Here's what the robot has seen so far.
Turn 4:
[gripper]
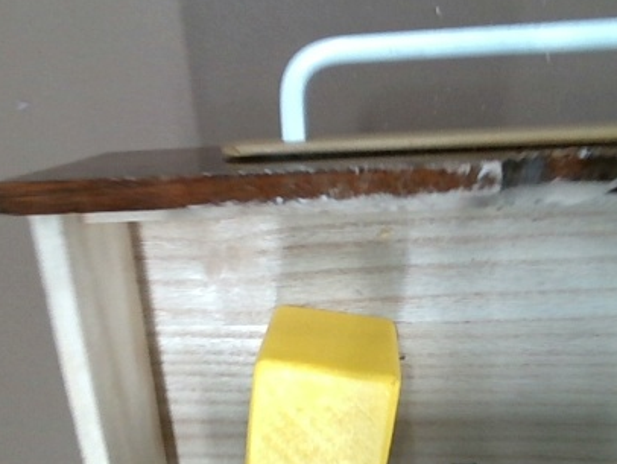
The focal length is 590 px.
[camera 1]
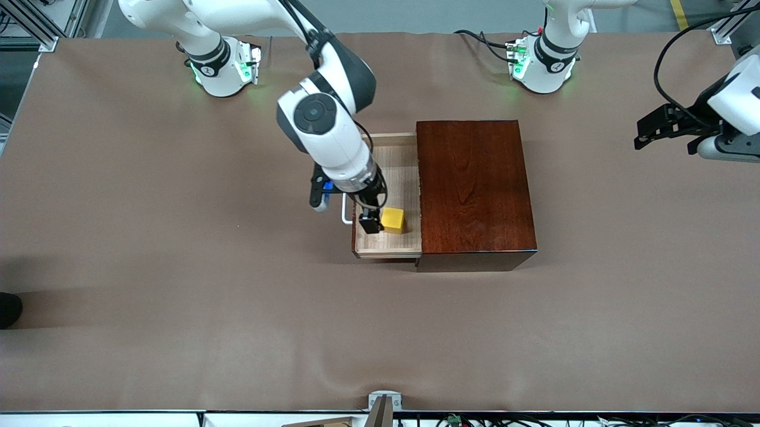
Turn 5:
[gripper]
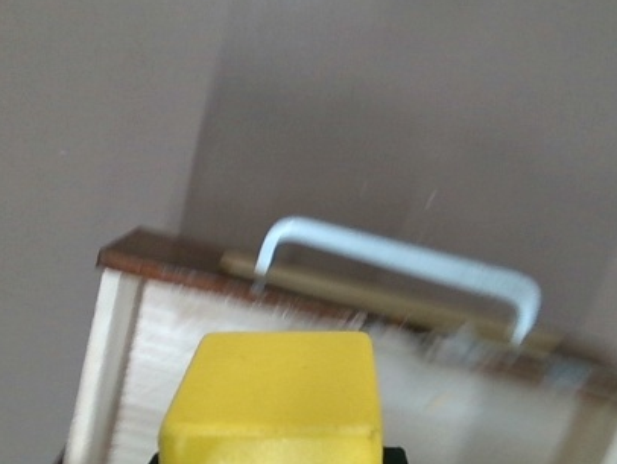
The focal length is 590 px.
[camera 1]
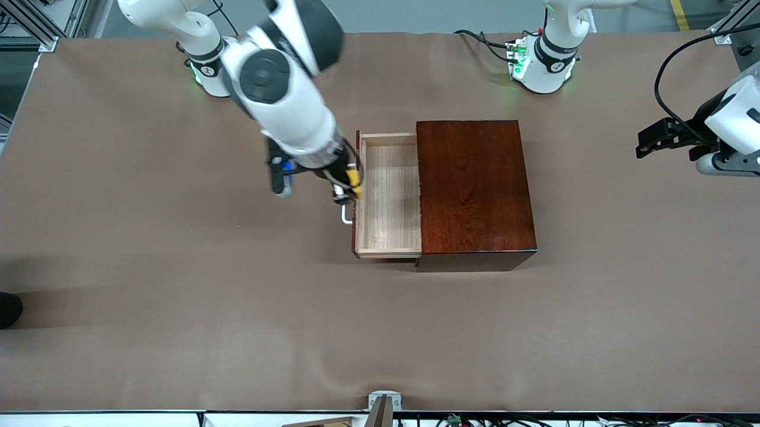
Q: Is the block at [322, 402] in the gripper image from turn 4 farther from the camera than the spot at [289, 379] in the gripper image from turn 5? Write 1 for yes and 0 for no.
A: 1
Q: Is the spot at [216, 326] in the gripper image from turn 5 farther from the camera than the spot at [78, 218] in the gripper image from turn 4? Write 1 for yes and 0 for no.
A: 1
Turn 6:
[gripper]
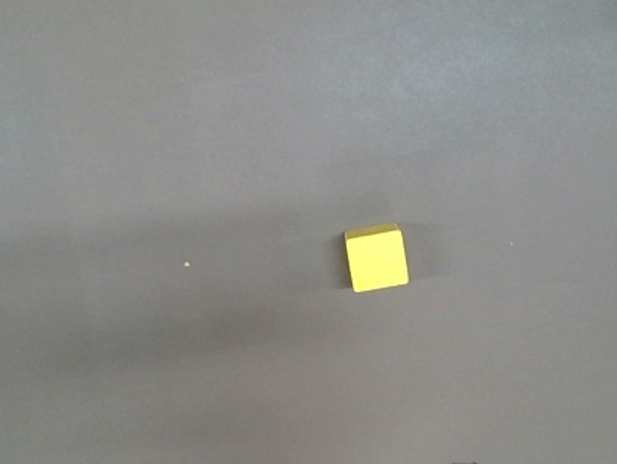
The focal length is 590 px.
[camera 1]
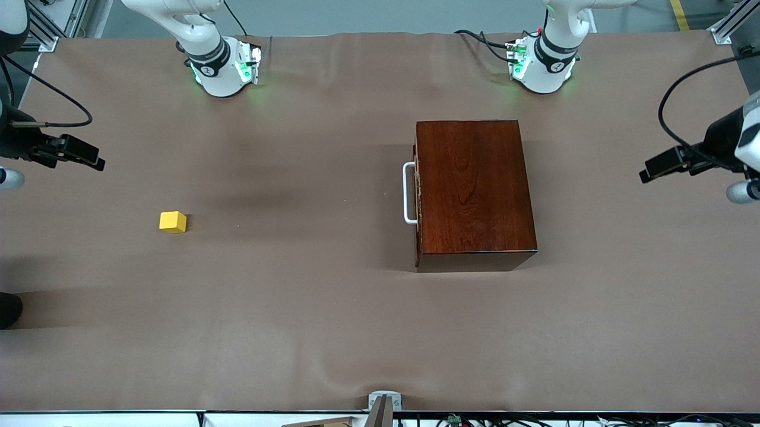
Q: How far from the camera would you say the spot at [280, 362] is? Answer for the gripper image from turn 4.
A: 0.204 meters
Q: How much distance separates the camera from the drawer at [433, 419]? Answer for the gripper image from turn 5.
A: 0.410 meters
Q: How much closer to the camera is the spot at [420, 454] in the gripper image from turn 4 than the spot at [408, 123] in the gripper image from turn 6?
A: 0.281 meters
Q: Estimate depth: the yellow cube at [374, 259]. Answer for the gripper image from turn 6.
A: 0.539 meters
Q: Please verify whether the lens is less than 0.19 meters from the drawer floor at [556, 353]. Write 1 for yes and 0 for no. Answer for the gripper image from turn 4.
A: 0
